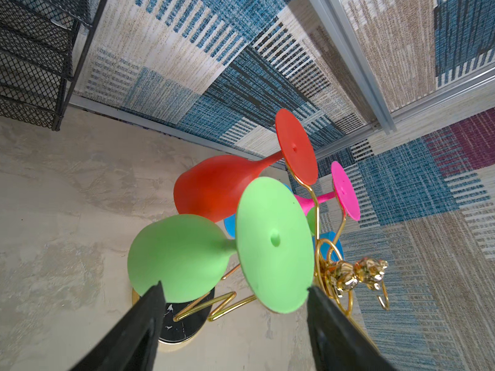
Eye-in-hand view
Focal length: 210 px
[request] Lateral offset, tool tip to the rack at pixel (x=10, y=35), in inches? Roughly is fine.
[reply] 11 in to the left
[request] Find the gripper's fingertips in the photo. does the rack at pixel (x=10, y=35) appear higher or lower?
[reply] higher
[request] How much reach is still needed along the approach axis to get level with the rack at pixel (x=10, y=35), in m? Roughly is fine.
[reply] 0.25 m
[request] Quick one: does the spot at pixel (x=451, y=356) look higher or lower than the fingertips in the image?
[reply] lower
